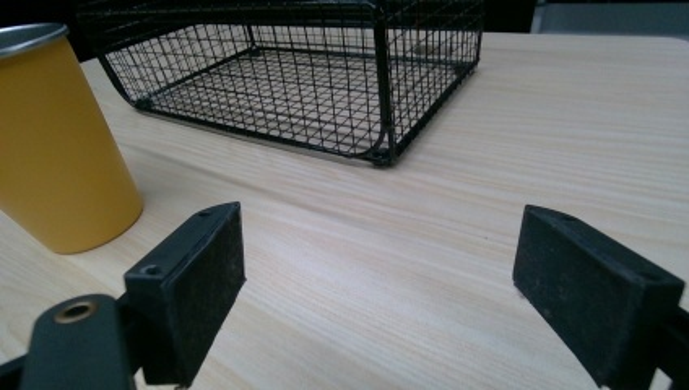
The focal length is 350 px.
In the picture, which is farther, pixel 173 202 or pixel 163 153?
pixel 163 153

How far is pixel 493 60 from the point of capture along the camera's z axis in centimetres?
37.6

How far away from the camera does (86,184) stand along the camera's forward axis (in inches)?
7.68

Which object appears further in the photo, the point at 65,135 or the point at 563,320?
the point at 65,135

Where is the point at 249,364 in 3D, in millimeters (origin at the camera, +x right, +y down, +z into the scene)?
(-40, 72, 148)

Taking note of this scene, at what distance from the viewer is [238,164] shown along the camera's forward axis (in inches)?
10.81

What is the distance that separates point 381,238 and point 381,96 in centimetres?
8.3

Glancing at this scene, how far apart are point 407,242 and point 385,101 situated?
3.34 inches

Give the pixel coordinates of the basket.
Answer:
[311, 73]

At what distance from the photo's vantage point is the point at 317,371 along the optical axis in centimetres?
14.3

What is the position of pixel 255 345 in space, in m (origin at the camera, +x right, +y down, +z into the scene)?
(-0.039, 0.066, 0.155)

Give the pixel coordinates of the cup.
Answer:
(59, 137)

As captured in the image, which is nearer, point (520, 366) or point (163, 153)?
point (520, 366)

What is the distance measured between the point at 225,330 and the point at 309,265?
5.1cm

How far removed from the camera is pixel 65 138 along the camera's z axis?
17.9cm

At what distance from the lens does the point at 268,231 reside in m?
0.211

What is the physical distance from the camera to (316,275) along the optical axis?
0.594 feet

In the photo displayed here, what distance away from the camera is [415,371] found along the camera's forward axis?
0.138 meters

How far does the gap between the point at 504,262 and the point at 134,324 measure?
6.36 inches
